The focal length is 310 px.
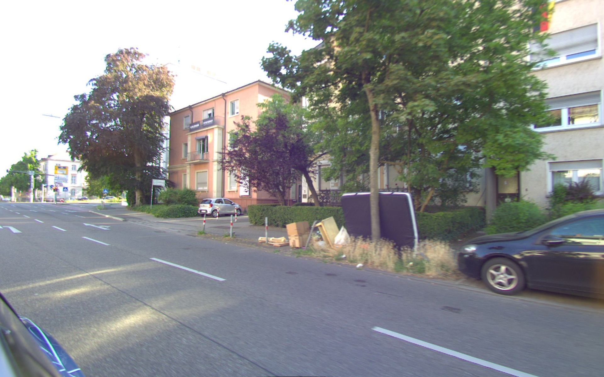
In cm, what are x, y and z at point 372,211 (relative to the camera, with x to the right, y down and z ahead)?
(193, 60, 805)

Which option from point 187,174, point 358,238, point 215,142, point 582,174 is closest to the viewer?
point 358,238

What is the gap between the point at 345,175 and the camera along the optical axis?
1301 cm

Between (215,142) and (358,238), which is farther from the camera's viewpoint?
(215,142)

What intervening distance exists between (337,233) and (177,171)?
103 ft

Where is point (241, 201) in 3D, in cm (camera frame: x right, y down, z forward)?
(-505, 126, 2833)

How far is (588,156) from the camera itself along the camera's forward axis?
12769 millimetres

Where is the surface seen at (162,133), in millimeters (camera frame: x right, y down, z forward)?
(-16953, -6623, 39471)

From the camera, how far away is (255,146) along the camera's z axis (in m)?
15.1

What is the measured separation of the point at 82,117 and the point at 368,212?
3050cm

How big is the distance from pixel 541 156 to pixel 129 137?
32675 mm

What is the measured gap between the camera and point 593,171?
13007 millimetres

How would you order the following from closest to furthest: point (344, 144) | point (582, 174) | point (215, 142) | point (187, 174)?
point (344, 144) < point (582, 174) < point (215, 142) < point (187, 174)

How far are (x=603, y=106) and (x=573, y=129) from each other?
4.02ft

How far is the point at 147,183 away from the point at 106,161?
177 inches

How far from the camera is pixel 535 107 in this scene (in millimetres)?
8173

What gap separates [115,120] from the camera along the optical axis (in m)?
35.0

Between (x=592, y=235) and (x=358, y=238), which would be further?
(x=358, y=238)

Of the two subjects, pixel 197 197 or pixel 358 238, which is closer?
pixel 358 238

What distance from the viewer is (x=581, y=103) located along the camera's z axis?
514 inches

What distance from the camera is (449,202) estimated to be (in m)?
13.5

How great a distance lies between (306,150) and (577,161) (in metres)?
12.0

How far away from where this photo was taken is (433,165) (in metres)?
9.70
